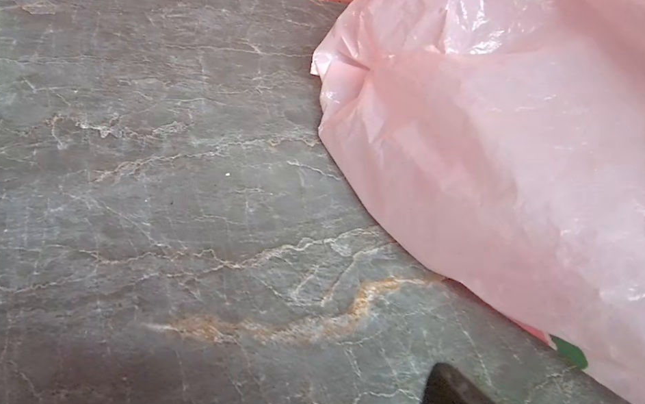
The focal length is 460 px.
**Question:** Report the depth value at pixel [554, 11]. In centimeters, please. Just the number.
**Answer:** 24.1

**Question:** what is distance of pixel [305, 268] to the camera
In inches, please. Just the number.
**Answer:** 9.3

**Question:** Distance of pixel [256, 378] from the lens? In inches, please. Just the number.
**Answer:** 7.8

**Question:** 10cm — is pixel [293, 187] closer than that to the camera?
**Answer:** No

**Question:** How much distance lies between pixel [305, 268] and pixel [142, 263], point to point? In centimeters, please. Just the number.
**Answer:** 7.8

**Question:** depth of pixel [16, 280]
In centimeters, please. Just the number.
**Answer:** 18.4

